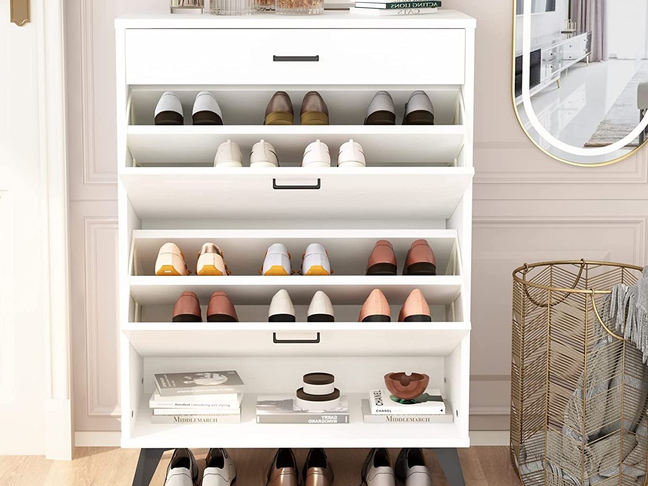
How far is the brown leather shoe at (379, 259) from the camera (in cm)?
237.7
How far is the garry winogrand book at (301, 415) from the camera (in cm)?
250.4
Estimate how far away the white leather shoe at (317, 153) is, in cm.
226.4
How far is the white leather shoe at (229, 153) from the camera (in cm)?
228.9
